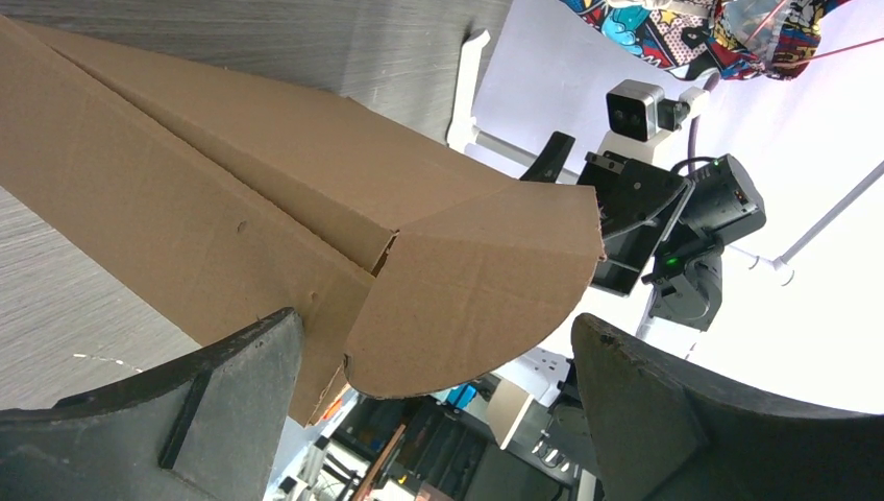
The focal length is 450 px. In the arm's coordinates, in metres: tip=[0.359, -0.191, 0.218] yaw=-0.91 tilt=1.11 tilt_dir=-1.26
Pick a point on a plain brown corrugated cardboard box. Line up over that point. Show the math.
Plain brown corrugated cardboard box: at (252, 198)
Where the gripper would land: (6, 85)
Offset right in the picture ≈ 0.000 m
Offset up in the picture ≈ 0.019 m, ignoring height (the point only appears below the landing spot because of the viewpoint)
Picture right, in the arm's axes = (cos(yaw), sin(yaw)) = (cos(-0.91), sin(-0.91)) = (0.614, -0.790)
Picture up, in the arm's axes = (-sin(yaw), cos(yaw)) = (0.790, 0.614)
Move = offset right × picture right + offset up × picture up = 0.000 × (0.614, -0.790) + 0.019 × (0.790, 0.614) = (0.015, 0.012) m
Goal = tip + move = (0.359, -0.191) + (0.015, 0.012) = (0.374, -0.179) m
Length of the move = √(0.015² + 0.012²) = 0.019 m
Already lined up (within 0.02 m)? 0.019 < 0.02, so yes
